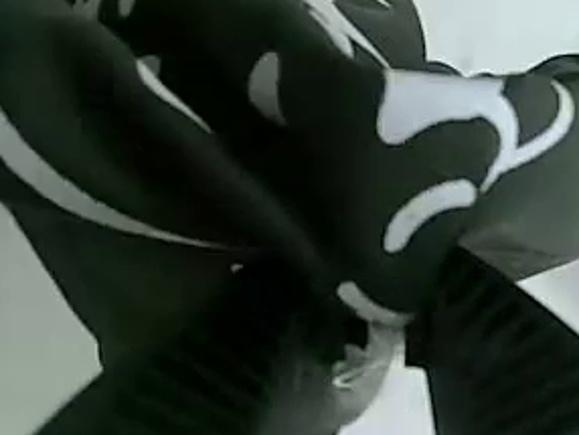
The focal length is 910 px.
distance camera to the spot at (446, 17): 12 inches
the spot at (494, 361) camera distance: 4 inches
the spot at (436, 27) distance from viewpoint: 12 inches
